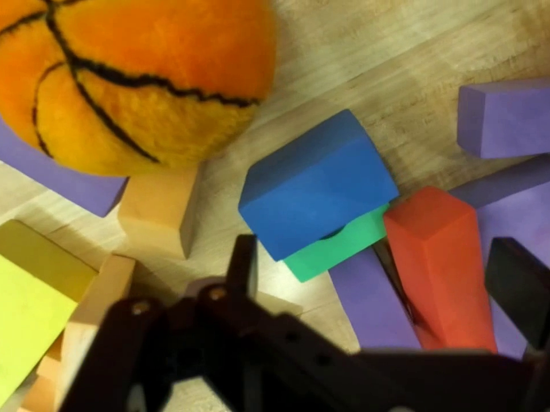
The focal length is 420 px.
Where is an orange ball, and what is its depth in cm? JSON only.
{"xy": [126, 80], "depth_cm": 15.6}
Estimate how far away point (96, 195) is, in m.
0.246
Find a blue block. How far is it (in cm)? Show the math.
Pixel: (320, 182)
Endpoints: (248, 225), (376, 149)
Span in pixels = √((376 - 248)² + (225 - 149)²) = 149 px
Real span ≈ 7.3 cm
Distance from the camera = focal length × real span / span in pixels = 420 × 7.3 / 149 = 20.6 cm
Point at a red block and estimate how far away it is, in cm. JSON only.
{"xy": [432, 229], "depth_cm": 22.0}
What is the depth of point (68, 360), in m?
0.242
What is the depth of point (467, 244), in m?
0.229
